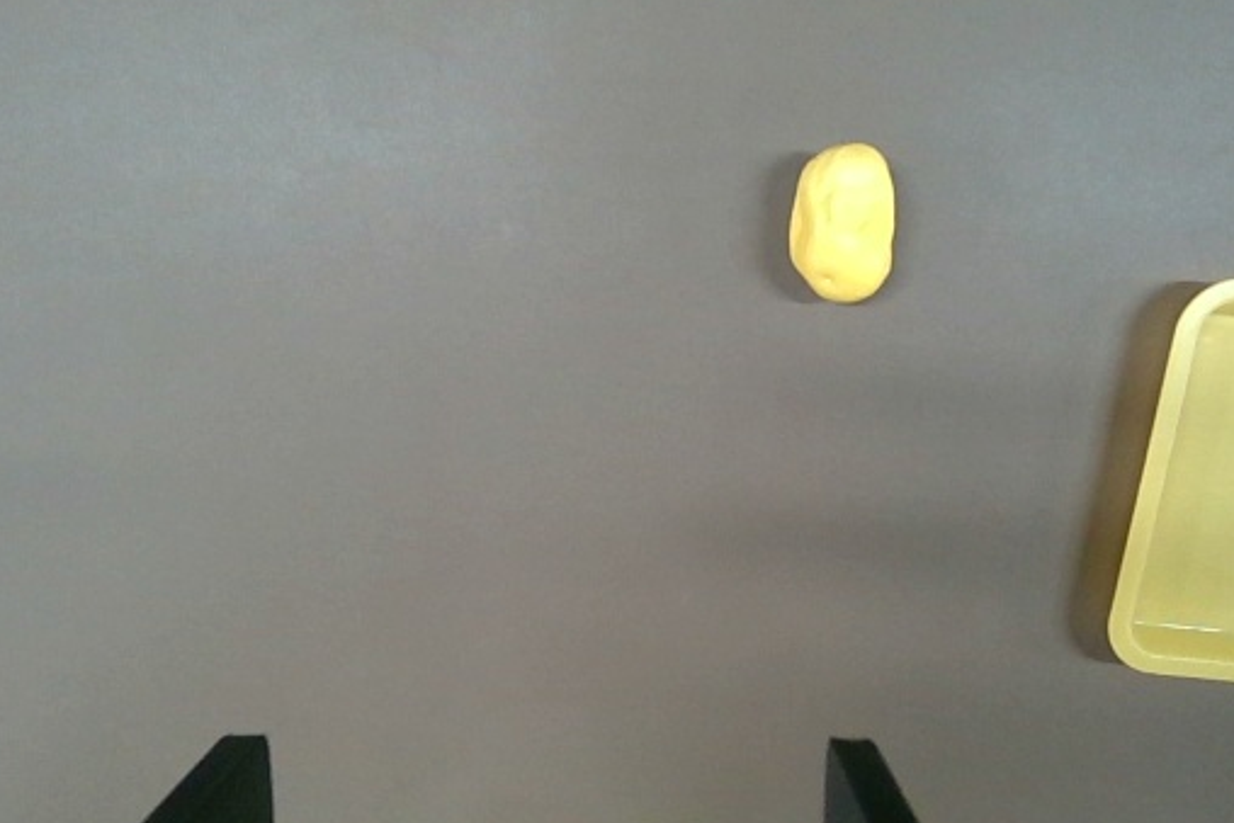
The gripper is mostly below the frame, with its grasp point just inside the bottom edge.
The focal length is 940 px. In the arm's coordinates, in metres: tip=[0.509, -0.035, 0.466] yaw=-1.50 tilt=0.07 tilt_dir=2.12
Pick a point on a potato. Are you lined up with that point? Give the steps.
Potato: at (846, 222)
Where the gripper would land: (638, 460)
Gap right in the image ~ 0.119 m
Gap up in the image ~ 0.138 m
Image right, in the arm's axes = (cos(yaw), sin(yaw)) = (cos(-1.50), sin(-1.50)) = (0.071, -0.997)
Image up, in the arm's axes = (-sin(yaw), cos(yaw)) = (0.997, 0.071)
Move = gap right * image right + gap up * image up = 0.119 * (0.071, -0.997) + 0.138 * (0.997, 0.071) = (0.146, -0.109) m
Goal = tip + move = (0.509, -0.035) + (0.146, -0.109) = (0.655, -0.144) m
Length of the move = sqrt(0.146**2 + (-0.109)**2) = 0.182 m
Lined up (within 0.02 m)? 0.182 >= 0.02, so no
